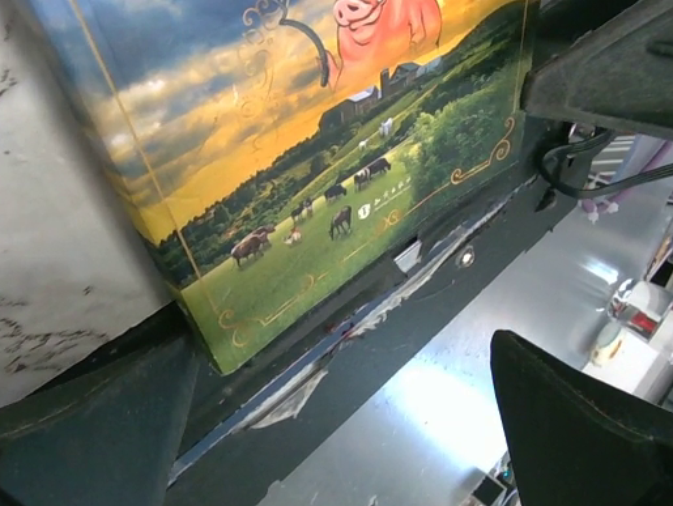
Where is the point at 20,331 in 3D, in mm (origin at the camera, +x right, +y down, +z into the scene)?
(-68, 17, 113)

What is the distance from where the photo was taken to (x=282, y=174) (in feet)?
0.433

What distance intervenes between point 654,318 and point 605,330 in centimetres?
7.4

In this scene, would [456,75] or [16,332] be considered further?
[456,75]

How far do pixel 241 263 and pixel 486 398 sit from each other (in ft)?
1.119

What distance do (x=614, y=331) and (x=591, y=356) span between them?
0.052 metres

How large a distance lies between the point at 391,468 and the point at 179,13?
0.303m

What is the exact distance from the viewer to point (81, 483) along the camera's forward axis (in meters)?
0.091

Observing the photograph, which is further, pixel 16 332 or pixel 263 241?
pixel 263 241

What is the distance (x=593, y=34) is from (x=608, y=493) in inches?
4.92

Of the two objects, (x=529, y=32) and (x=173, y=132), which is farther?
(x=529, y=32)

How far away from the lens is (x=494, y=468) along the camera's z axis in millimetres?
607

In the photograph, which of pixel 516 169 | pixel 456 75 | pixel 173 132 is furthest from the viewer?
pixel 516 169

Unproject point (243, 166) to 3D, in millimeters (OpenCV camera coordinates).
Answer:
(-22, -20, 123)

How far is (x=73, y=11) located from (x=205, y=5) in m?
0.024

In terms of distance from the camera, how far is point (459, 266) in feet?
0.830

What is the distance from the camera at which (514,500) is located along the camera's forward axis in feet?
2.023

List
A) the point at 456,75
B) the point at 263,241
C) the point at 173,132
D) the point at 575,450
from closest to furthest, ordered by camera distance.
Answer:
the point at 575,450
the point at 173,132
the point at 263,241
the point at 456,75

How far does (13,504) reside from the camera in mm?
73

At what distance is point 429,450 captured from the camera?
14.49 inches

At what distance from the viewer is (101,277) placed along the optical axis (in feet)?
0.397

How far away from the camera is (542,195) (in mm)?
290

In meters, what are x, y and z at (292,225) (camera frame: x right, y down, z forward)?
(-0.012, -0.008, 0.143)
